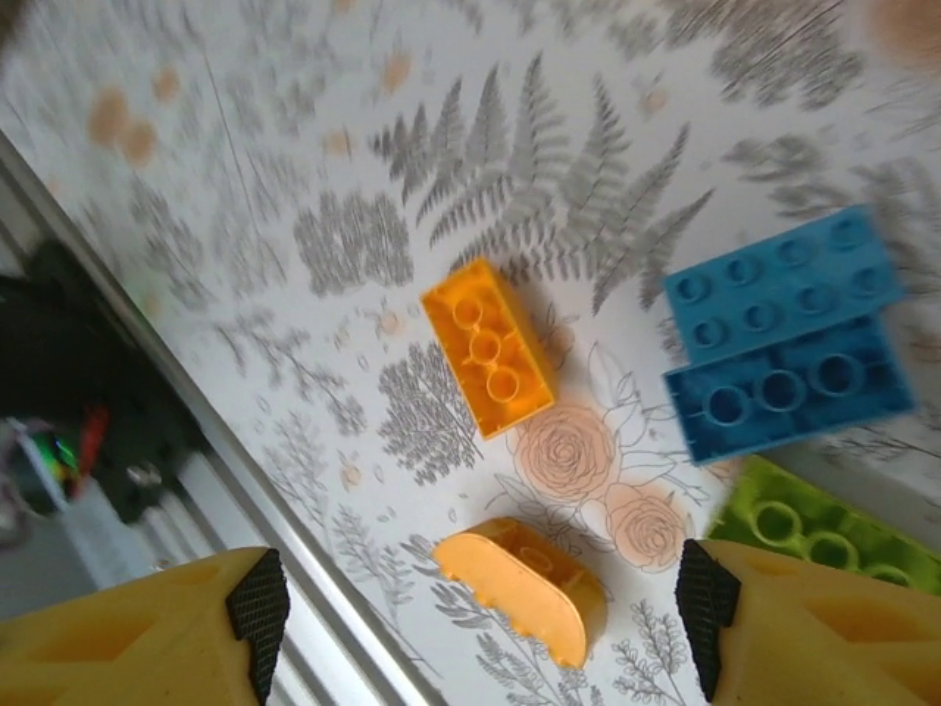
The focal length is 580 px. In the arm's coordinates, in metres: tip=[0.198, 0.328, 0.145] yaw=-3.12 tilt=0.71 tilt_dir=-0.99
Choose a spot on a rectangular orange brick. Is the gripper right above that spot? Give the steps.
Rectangular orange brick: at (490, 350)
Spot straight below the gripper: (627, 493)
Error right in the image ≈ -0.045 m
Error up in the image ≈ 0.055 m
Image right, in the arm's axes = (cos(yaw), sin(yaw)) = (cos(-3.12), sin(-3.12)) = (-1.000, -0.022)
Image up, in the arm's axes = (-sin(yaw), cos(yaw)) = (0.022, -1.000)
Move = error right × image right + error up × image up = -0.045 × (-1.000, -0.022) + 0.055 × (0.022, -1.000) = (0.046, -0.054) m
Target = tip + move = (0.198, 0.328) + (0.046, -0.054) = (0.244, 0.274) m
Distance to move = √(0.046² + (-0.054)²) = 0.071 m
Lined up (within 0.02 m)? 0.071 ≥ 0.02, so no
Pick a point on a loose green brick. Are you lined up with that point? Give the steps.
Loose green brick: at (810, 530)
Spot straight below the gripper: (627, 493)
Error right in the image ≈ 0.058 m
Error up in the image ≈ -0.008 m
Image right, in the arm's axes = (cos(yaw), sin(yaw)) = (cos(-3.12), sin(-3.12)) = (-1.000, -0.022)
Image up, in the arm's axes = (-sin(yaw), cos(yaw)) = (0.022, -1.000)
Move = error right × image right + error up × image up = 0.058 × (-1.000, -0.022) + (-0.008) × (0.022, -1.000) = (-0.058, 0.007) m
Target = tip + move = (0.198, 0.328) + (-0.058, 0.007) = (0.140, 0.335) m
Distance to move = √((-0.058)² + 0.007²) = 0.058 m
Lined up (within 0.02 m)? 0.058 ≥ 0.02, so no
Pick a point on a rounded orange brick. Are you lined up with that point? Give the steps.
Rounded orange brick: at (524, 586)
Spot straight below the gripper: (627, 493)
Error right in the image ≈ -0.031 m
Error up in the image ≈ -0.028 m
Image right, in the arm's axes = (cos(yaw), sin(yaw)) = (cos(-3.12), sin(-3.12)) = (-1.000, -0.022)
Image up, in the arm's axes = (-sin(yaw), cos(yaw)) = (0.022, -1.000)
Move = error right × image right + error up × image up = -0.031 × (-1.000, -0.022) + (-0.028) × (0.022, -1.000) = (0.030, 0.029) m
Target = tip + move = (0.198, 0.328) + (0.030, 0.029) = (0.228, 0.357) m
Distance to move = √(0.030² + 0.029²) = 0.042 m
Lined up (within 0.02 m)? 0.042 ≥ 0.02, so no
